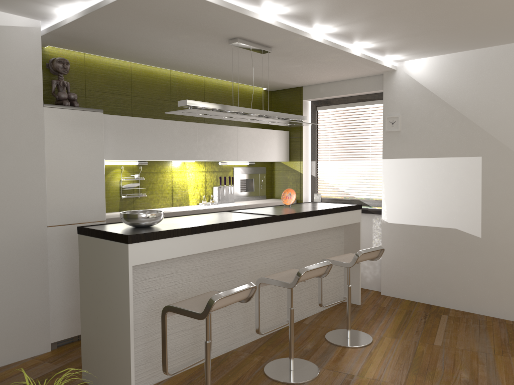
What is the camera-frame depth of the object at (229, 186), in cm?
574.0
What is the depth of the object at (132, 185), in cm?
473.3
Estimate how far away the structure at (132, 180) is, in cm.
479.0
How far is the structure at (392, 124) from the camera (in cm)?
518.7
